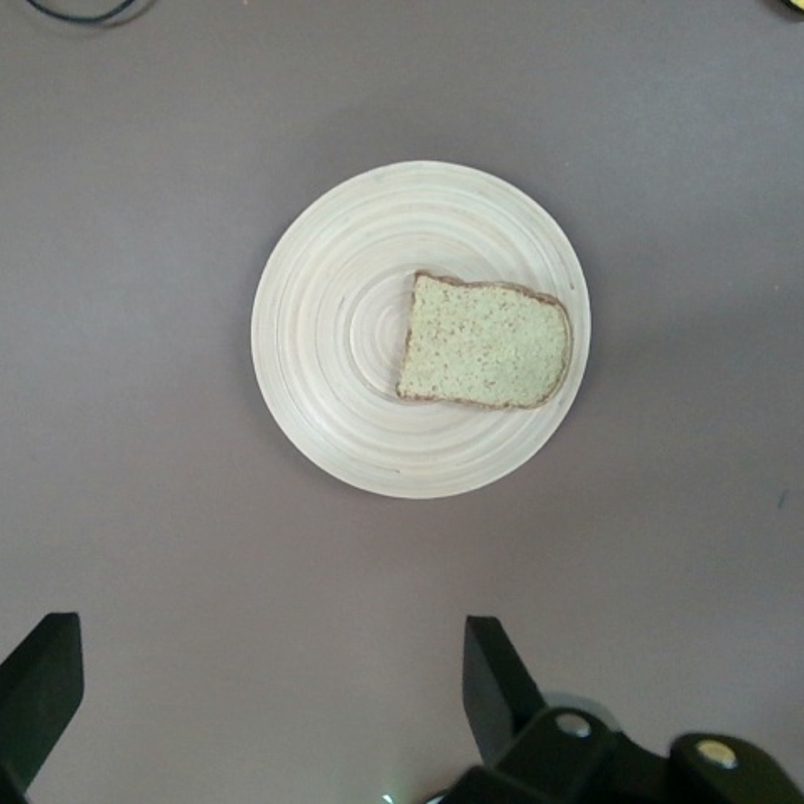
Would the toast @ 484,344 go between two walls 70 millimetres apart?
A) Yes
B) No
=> B) No
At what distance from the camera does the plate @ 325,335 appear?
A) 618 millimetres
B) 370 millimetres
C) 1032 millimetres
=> A) 618 millimetres
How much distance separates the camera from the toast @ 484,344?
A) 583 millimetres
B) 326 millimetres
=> A) 583 millimetres
